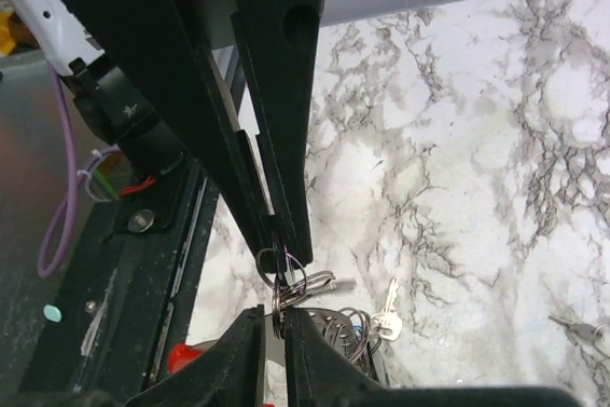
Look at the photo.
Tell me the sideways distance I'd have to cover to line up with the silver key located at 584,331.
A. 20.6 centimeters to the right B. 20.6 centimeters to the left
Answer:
A
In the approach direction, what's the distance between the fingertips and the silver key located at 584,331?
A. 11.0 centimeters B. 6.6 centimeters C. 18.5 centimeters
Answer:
B
